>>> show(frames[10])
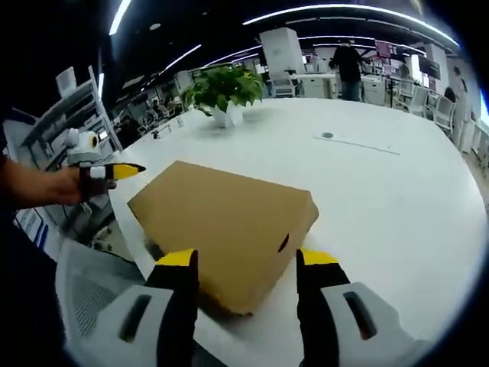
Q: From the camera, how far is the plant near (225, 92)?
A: Roughly 59.8 cm
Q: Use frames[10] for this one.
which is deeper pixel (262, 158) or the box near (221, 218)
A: Pixel (262, 158)
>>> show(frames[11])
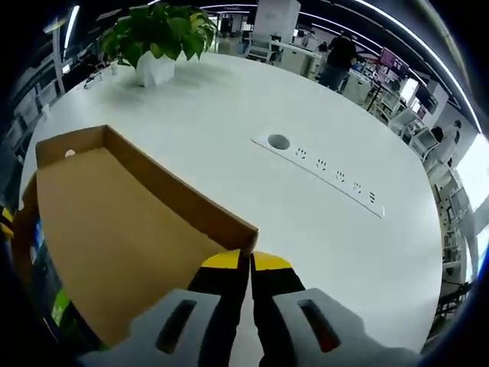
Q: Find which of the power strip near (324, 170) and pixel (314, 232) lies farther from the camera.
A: The power strip near (324, 170)
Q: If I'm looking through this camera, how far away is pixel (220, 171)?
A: Roughly 22.7 cm
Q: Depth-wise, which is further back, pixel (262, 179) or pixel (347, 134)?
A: Pixel (347, 134)
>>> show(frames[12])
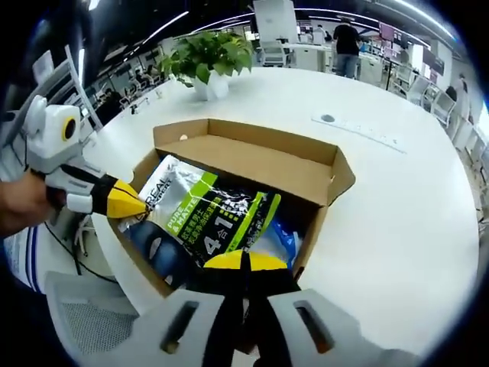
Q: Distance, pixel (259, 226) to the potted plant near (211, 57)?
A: Roughly 56.8 cm
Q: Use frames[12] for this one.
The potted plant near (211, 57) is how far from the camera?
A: Roughly 43.1 cm
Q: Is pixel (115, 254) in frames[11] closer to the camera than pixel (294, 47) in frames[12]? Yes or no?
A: Yes
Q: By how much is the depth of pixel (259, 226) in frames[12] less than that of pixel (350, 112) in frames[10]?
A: 45.5 cm
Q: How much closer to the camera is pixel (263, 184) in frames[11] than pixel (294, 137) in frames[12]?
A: 5.6 cm
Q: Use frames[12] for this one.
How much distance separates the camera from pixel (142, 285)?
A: Roughly 18.8 cm
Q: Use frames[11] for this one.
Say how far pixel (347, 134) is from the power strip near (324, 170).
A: Roughly 19.7 cm
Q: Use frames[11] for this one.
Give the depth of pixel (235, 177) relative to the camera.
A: Roughly 22.4 cm
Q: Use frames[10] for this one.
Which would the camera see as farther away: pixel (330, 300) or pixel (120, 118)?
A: Pixel (120, 118)
